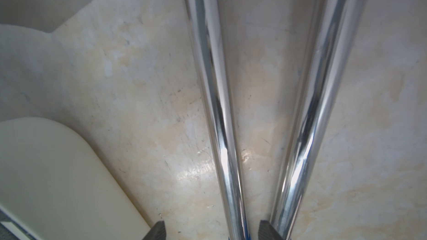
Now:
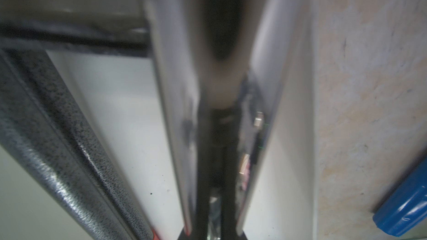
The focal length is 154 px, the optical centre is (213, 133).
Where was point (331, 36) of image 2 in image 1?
[154, 158]
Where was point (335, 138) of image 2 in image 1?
[192, 214]
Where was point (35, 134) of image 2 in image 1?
out of view
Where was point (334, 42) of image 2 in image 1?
[158, 161]
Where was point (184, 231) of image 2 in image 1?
on the gripper
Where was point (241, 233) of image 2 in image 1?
on the gripper
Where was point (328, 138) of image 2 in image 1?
[187, 214]
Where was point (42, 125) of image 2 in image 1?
out of view
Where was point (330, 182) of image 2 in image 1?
out of view
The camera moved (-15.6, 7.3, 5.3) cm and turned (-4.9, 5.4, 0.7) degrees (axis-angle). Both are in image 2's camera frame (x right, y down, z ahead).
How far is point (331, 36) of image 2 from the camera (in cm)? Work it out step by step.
Same point in image 1: (154, 158)
Lens distortion: small, but non-square pixels can throw off triangulation
Estimated depth ~ 10.4 cm
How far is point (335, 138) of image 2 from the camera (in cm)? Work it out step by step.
Same point in image 1: (192, 214)
Lens distortion: small, but non-square pixels can throw off triangulation
Estimated depth ~ 14.3 cm
